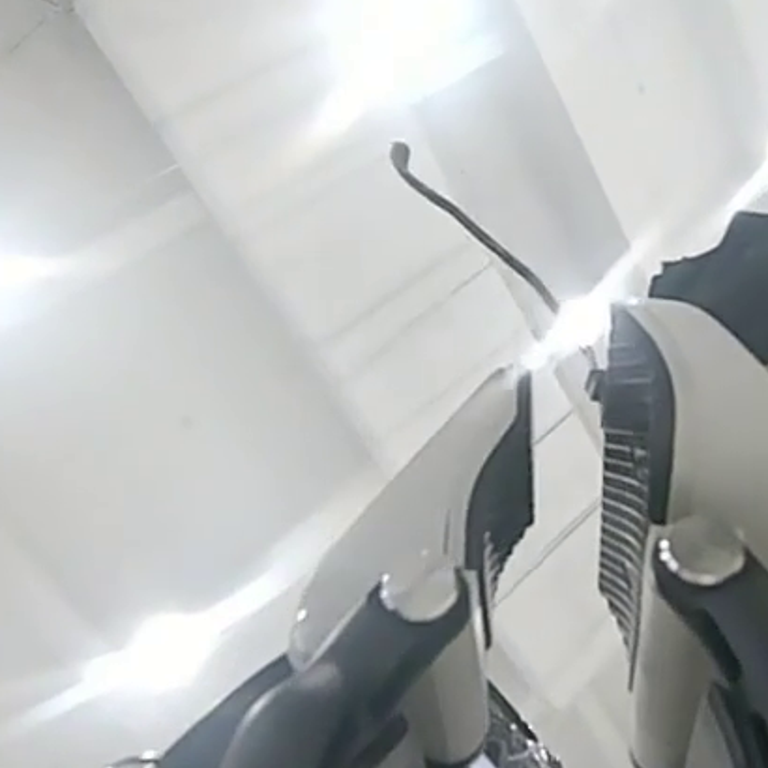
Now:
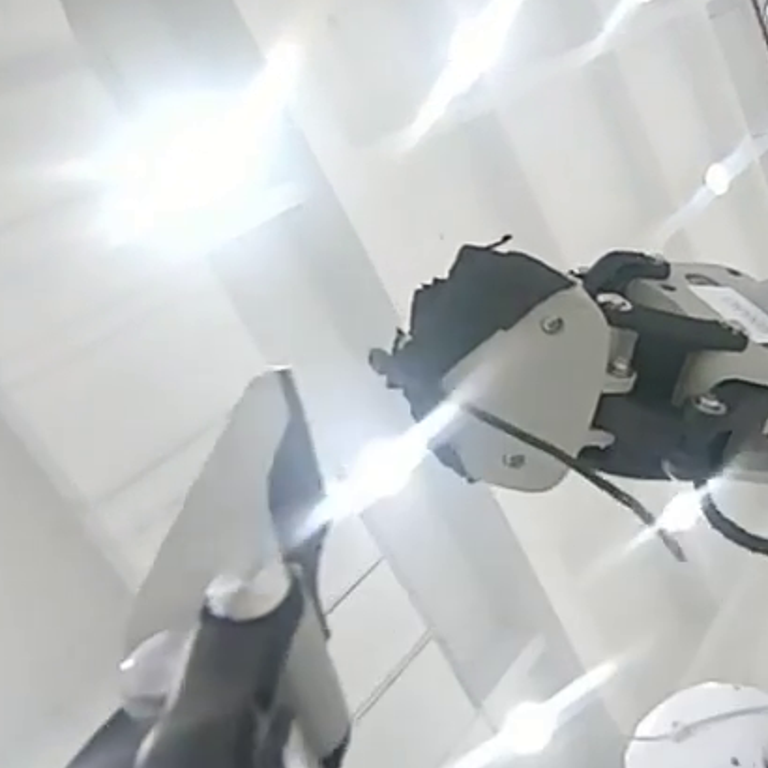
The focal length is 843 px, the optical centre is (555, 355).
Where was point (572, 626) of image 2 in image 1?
hidden
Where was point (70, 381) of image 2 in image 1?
[294, 231]
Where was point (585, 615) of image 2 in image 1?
out of view
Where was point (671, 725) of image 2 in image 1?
out of view
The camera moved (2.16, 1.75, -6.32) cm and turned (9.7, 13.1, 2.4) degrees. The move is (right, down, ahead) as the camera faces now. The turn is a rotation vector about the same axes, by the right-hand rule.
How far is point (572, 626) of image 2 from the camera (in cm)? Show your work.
Match in image 1: hidden, so can't triangulate
Depth by eye ≈ 698.4 cm
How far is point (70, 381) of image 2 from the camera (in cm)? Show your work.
Match in image 1: (294, 231)
Lens distortion: small
Without the rotation = (294, 231) rotated by (-9.7, -13.1, -2.4) degrees = (63, 386)
Shift in x = 63 − 70 = -7 px, too small to triangulate
Depth by eye ≈ 501.3 cm
